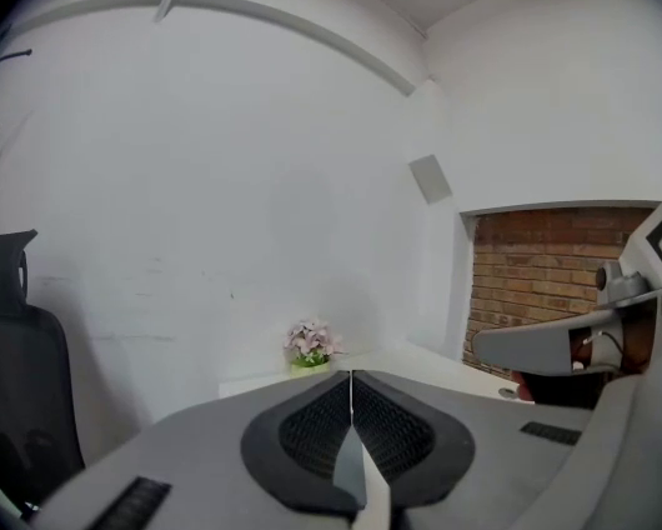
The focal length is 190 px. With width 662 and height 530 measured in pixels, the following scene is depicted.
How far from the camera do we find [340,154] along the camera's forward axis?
67.6cm

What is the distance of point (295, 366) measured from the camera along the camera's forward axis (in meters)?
0.50

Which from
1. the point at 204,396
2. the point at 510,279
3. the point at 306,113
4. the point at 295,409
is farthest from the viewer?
the point at 510,279

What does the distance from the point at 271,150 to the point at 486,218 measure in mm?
1068

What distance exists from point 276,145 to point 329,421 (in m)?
0.70

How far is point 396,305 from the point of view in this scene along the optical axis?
2.715 feet

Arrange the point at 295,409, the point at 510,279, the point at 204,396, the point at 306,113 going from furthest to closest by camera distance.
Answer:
the point at 510,279
the point at 306,113
the point at 204,396
the point at 295,409

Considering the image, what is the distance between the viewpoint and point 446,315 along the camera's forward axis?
79.2cm

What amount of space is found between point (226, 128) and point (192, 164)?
15.6cm

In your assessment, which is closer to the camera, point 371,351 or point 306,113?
point 306,113

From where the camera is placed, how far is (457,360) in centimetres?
85.0

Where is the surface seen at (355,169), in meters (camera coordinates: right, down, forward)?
(0.092, -0.386, 0.711)

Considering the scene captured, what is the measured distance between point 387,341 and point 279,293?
551 millimetres

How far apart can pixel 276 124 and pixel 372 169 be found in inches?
16.55

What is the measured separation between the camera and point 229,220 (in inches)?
19.88

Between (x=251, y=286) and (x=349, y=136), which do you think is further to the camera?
(x=349, y=136)

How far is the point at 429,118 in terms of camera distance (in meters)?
0.74

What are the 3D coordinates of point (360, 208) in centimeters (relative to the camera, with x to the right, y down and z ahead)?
(11.3, -22.6, 72.2)

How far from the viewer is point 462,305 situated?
84.9cm

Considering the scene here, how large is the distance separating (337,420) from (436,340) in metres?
0.95

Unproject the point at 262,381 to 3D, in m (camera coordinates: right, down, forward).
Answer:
(-0.215, 0.354, 0.510)

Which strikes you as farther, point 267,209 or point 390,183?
point 390,183

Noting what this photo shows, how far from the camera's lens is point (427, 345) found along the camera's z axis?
2.794 ft
